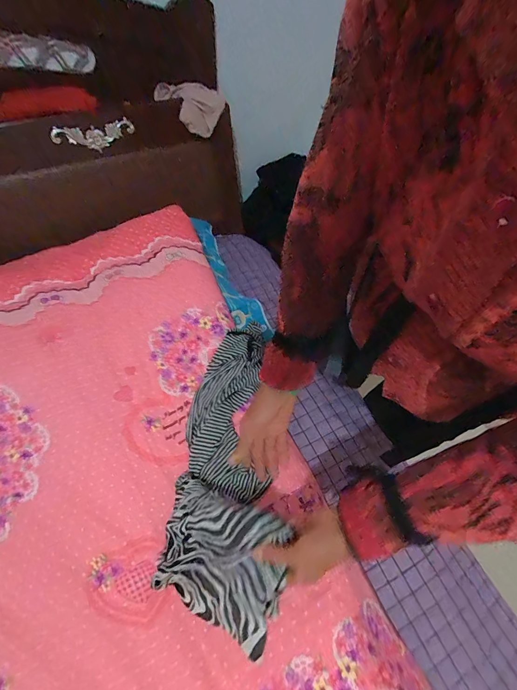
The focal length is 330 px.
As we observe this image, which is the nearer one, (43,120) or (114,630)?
(114,630)

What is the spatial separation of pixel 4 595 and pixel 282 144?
4.432ft

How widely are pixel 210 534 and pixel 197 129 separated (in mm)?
944

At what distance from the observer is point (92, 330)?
2.268 ft

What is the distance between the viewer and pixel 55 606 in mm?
528

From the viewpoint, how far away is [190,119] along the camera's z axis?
33.78 inches

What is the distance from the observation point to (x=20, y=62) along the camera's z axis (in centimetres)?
77.6

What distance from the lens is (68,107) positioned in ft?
2.57

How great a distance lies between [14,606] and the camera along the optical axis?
1.710ft

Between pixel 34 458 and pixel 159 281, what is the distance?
0.43m

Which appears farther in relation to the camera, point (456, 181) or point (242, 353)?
point (242, 353)

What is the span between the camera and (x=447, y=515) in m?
0.34

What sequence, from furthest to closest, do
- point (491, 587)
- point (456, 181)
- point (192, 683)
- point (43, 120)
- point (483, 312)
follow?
point (43, 120) → point (491, 587) → point (192, 683) → point (483, 312) → point (456, 181)

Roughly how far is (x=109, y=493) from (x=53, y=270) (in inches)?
19.58

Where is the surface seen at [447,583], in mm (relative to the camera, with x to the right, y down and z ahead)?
(357, 448, 614)

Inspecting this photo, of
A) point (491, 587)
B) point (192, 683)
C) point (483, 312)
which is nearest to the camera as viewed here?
point (483, 312)

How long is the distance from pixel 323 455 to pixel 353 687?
35.1 cm

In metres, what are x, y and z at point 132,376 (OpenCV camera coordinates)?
(-0.268, 0.066, 0.693)

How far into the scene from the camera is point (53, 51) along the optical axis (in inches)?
29.87

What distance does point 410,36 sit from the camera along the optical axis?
205 mm

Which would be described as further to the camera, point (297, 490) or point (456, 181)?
point (297, 490)

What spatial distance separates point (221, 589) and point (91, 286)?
0.63 meters

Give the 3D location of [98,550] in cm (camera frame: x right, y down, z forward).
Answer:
(-27.8, 35.9, 56.9)
